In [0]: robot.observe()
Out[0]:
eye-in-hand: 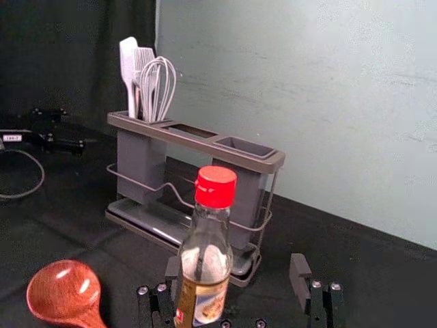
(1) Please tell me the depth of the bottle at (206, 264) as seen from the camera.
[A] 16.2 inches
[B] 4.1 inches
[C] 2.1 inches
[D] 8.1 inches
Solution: D
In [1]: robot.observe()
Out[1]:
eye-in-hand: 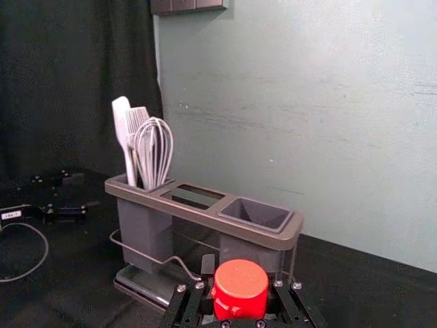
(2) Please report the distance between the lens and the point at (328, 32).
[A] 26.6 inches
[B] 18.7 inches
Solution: A
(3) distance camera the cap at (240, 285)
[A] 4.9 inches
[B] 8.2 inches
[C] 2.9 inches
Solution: A
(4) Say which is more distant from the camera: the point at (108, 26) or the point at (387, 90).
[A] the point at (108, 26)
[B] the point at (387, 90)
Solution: A
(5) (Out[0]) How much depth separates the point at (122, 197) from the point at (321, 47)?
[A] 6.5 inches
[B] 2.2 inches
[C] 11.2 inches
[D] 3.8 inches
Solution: C
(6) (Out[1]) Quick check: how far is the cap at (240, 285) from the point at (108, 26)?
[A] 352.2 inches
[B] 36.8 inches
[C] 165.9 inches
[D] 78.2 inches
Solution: B
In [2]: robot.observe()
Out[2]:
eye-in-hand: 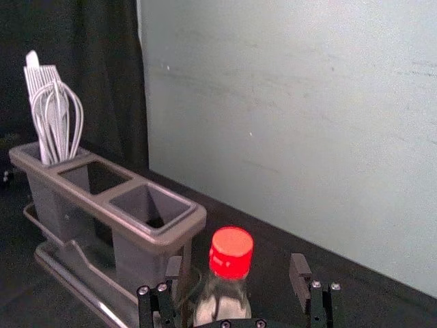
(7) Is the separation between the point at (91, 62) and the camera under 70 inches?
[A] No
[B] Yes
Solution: B
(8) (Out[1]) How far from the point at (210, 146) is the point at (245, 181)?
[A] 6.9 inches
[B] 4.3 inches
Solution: A
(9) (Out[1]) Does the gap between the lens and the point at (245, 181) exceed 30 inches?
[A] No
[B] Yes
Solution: B
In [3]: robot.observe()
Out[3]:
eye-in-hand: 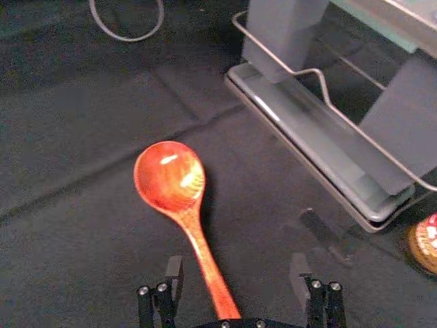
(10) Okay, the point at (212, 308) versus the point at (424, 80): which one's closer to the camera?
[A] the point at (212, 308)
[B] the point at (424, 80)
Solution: B
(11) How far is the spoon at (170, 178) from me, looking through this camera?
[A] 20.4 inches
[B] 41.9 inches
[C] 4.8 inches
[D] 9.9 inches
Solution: D
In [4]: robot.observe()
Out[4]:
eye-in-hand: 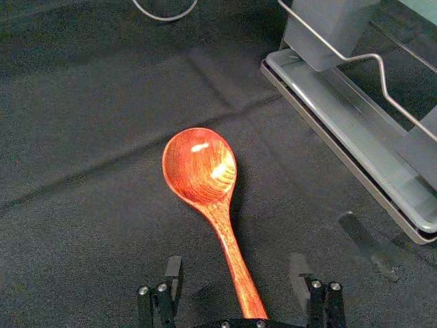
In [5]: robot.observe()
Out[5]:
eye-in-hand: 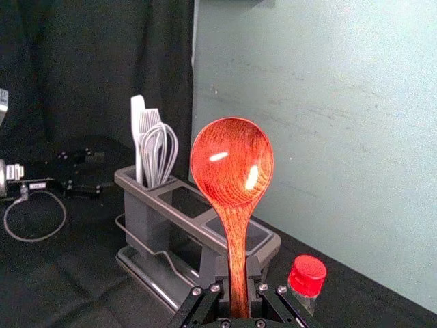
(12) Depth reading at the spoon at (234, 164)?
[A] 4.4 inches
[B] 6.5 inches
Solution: B
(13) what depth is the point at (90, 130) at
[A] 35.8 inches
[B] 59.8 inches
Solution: A
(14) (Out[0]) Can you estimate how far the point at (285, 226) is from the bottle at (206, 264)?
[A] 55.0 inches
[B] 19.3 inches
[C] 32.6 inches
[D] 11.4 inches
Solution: D
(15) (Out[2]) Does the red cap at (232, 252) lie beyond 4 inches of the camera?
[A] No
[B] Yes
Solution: B
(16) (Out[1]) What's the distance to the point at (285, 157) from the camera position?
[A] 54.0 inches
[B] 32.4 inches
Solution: B
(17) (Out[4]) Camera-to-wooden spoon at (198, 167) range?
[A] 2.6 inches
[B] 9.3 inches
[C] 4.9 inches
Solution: B
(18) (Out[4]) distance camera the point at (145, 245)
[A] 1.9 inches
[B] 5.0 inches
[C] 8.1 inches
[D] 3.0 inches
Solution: C
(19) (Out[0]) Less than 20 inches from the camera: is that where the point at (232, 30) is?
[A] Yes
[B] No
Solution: B
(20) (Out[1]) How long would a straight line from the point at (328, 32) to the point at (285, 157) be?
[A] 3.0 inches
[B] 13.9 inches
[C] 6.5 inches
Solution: B
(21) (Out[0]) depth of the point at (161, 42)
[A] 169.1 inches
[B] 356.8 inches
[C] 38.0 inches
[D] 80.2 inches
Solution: C
